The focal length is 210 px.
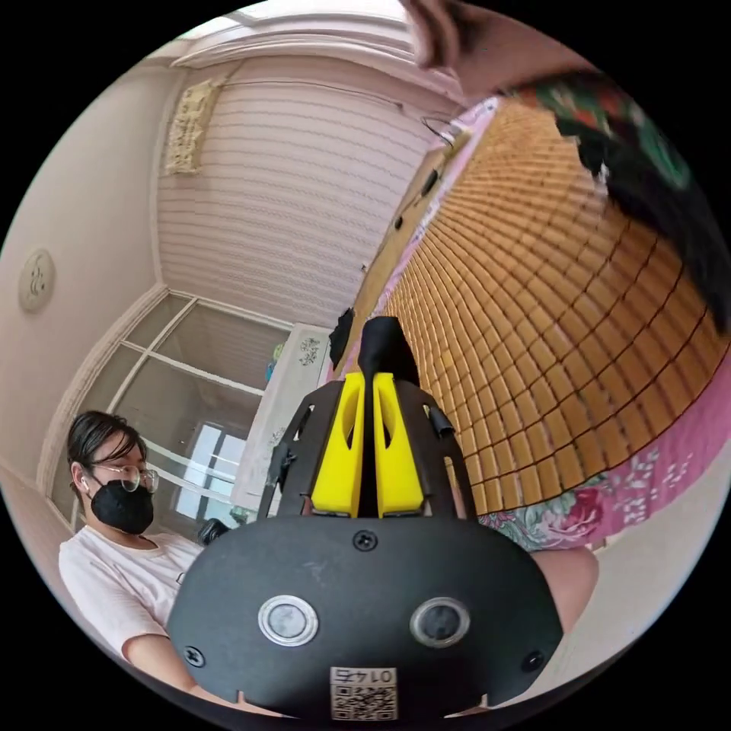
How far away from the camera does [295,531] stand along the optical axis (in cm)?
4.5

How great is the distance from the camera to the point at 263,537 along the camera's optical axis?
43mm

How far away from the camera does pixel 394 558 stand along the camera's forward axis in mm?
40

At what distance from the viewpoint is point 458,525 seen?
0.046 m

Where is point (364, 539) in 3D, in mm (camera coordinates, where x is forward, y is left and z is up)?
(46, 1, -42)

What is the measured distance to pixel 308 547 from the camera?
0.139 ft

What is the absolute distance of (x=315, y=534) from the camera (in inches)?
1.78

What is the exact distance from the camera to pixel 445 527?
0.046 metres

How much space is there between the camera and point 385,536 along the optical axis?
0.148ft

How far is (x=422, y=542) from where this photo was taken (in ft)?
0.142
